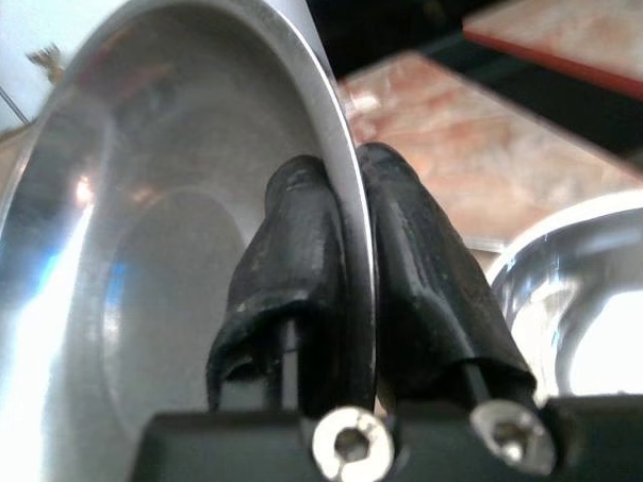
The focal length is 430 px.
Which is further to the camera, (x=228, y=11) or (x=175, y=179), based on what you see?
(x=175, y=179)

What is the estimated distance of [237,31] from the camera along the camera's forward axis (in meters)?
0.103

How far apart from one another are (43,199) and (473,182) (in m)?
0.332

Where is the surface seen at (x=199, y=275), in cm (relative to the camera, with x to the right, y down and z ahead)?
(-3.9, 1.1, 14.0)

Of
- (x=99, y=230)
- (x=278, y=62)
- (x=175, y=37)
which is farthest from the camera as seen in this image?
(x=99, y=230)

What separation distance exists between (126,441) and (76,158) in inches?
4.43

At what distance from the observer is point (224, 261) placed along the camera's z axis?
0.134 m

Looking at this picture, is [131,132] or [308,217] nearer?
[308,217]

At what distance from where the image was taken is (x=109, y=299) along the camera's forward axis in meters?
0.178

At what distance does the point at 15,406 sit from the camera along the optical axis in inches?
6.86

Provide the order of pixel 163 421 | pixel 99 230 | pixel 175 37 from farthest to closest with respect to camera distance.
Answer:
pixel 99 230 > pixel 175 37 > pixel 163 421

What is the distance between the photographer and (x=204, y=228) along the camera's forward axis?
0.472 feet

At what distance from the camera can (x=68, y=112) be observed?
0.170 meters

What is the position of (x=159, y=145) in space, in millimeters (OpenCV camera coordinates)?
(-62, -37, 165)

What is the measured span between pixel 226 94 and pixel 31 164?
10.1 centimetres

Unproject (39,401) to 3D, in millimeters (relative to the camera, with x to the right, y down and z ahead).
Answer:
(-113, 64, 175)

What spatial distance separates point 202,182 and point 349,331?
0.102m

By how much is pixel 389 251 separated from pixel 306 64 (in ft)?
0.133

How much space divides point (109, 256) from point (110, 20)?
0.301 ft

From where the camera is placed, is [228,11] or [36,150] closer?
[228,11]

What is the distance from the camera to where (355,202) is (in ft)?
0.222

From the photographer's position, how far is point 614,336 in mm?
184

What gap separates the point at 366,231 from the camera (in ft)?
0.215
